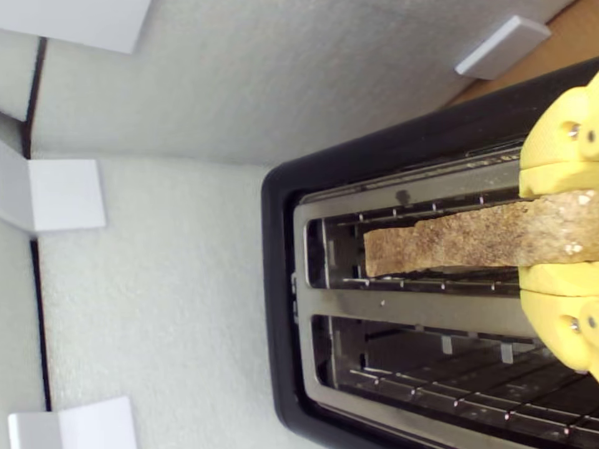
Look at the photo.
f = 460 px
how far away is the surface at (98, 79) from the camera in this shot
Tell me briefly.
The surface at (98, 79) is at a depth of 37.9 cm.
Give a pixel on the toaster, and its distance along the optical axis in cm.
(414, 305), 29.5 cm
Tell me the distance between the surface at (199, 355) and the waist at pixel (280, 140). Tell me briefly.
The camera can't see the waist from here.
